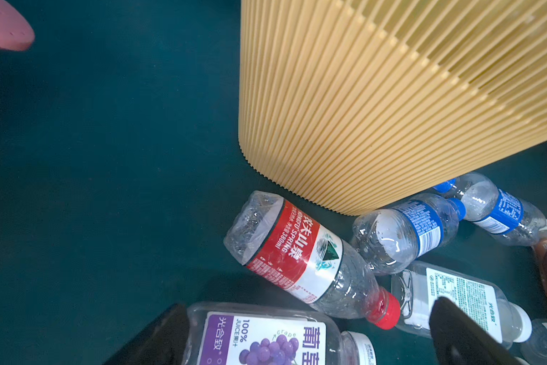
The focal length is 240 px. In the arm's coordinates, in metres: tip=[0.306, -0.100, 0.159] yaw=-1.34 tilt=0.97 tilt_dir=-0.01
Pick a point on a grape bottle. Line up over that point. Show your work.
Grape bottle: pixel (265, 339)
Spot straight below the gripper: (254, 308)
Gap right in the picture ≈ 0.009 m
Gap up in the picture ≈ -0.020 m
Picture right, in the arm's axes = (cos(yaw), sin(yaw)) = (cos(-1.34), sin(-1.34)) = (0.229, -0.973)
Picture up, in the arm's axes = (-sin(yaw), cos(yaw)) = (0.973, 0.229)
Move = gap right · picture right + gap up · picture up = 0.009 · (0.229, -0.973) + (-0.020) · (0.973, 0.229) = (-0.017, -0.013) m
Goal = tip + move = (0.306, -0.100) + (-0.017, -0.013) = (0.289, -0.113) m
Length of the move = √((-0.017)² + (-0.013)²) = 0.021 m
Lined up before the move (within 0.02 m)? 0.021 ≥ 0.02, so no
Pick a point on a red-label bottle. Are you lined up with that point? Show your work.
Red-label bottle: pixel (299, 253)
Spot straight below the gripper: (254, 308)
Gap right in the picture ≈ 0.025 m
Gap up in the picture ≈ 0.034 m
Picture right, in the arm's axes = (cos(yaw), sin(yaw)) = (cos(-1.34), sin(-1.34)) = (0.229, -0.973)
Picture up, in the arm's axes = (-sin(yaw), cos(yaw)) = (0.973, 0.229)
Move = gap right · picture right + gap up · picture up = 0.025 · (0.229, -0.973) + 0.034 · (0.973, 0.229) = (0.039, -0.017) m
Goal = tip + move = (0.306, -0.100) + (0.039, -0.017) = (0.345, -0.117) m
Length of the move = √(0.039² + (-0.017)²) = 0.043 m
Lined up (within 0.02 m)? 0.043 ≥ 0.02, so no
